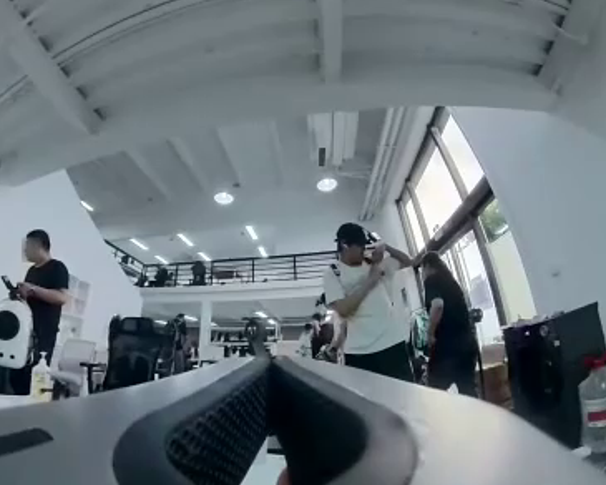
**What is the distance between the camera and the spot at pixel (238,60) in feet?**
4.9

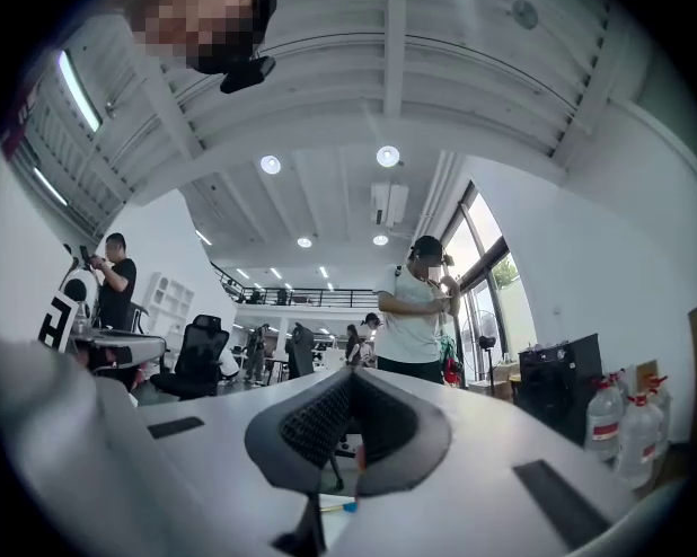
**What is the distance between the camera and the spot at pixel (502,258) in feet?**
8.6

